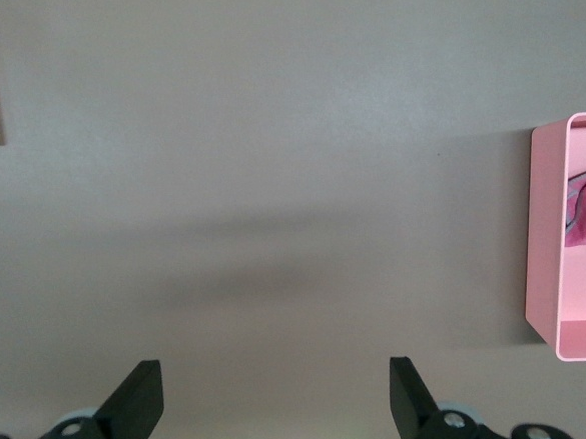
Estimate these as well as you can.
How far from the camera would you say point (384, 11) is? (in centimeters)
54.2 cm.

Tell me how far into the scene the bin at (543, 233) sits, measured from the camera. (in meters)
0.520 m.

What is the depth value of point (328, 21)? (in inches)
21.7 in.

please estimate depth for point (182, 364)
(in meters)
0.662 m.

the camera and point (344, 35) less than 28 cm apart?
No.

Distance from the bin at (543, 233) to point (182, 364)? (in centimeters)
59.7 cm.

